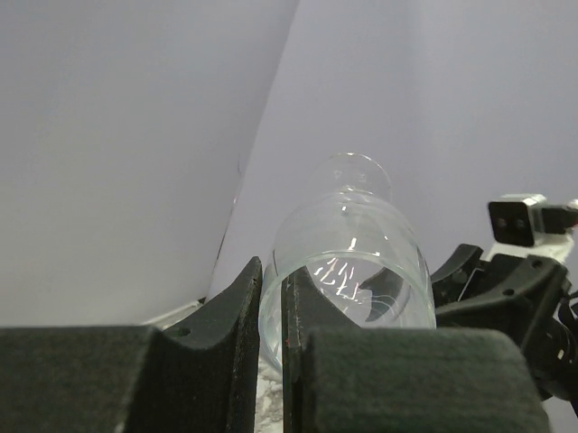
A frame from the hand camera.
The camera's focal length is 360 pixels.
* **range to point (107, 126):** 21.9 inches
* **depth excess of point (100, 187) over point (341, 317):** 20.3 inches
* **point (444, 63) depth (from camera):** 23.5 inches
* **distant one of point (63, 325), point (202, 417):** Point (63, 325)
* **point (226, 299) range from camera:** 3.8 inches
